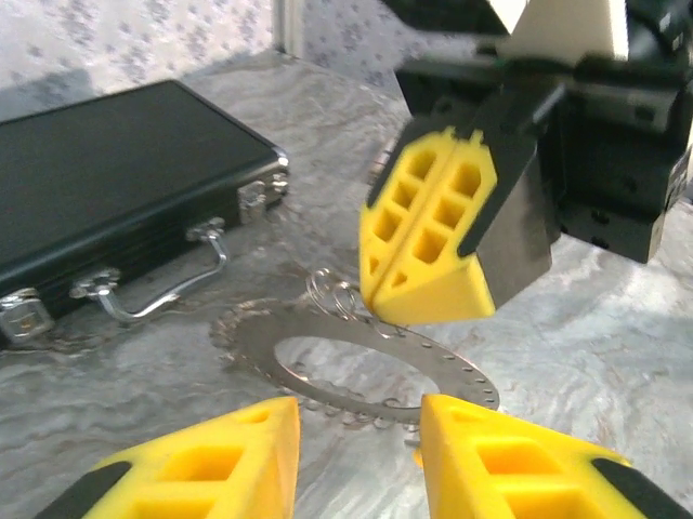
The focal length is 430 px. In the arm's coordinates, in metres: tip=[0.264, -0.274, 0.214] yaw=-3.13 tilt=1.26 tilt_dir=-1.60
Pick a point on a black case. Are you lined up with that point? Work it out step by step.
Black case: pixel (109, 177)
Going straight down, the gripper lands: below the picture
Offset right in the picture ≈ -0.191 m
Offset up in the picture ≈ 0.254 m
Picture right, in the arm's axes = (cos(yaw), sin(yaw)) = (cos(-3.13), sin(-3.13)) = (-1.000, -0.012)
Picture up, in the arm's axes = (-sin(yaw), cos(yaw)) = (0.012, -1.000)
Move = offset right × picture right + offset up × picture up = -0.191 × (-1.000, -0.012) + 0.254 × (0.012, -1.000) = (0.194, -0.252) m
Target = tip + move = (0.264, -0.274) + (0.194, -0.252) = (0.458, -0.526) m
Length of the move = √(0.194² + (-0.252)²) = 0.318 m
Lined up (within 0.02 m)? 0.318 ≥ 0.02, so no
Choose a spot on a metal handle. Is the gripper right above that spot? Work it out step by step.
Metal handle: pixel (97, 287)
Going straight down, the gripper lands: below the picture
Offset right in the picture ≈ -0.176 m
Offset up in the picture ≈ 0.168 m
Picture right, in the arm's axes = (cos(yaw), sin(yaw)) = (cos(-3.13), sin(-3.13)) = (-1.000, -0.012)
Picture up, in the arm's axes = (-sin(yaw), cos(yaw)) = (0.012, -1.000)
Move = offset right × picture right + offset up × picture up = -0.176 × (-1.000, -0.012) + 0.168 × (0.012, -1.000) = (0.178, -0.166) m
Target = tip + move = (0.264, -0.274) + (0.178, -0.166) = (0.442, -0.440) m
Length of the move = √(0.178² + (-0.166)²) = 0.243 m
Lined up (within 0.02 m)? 0.243 ≥ 0.02, so no
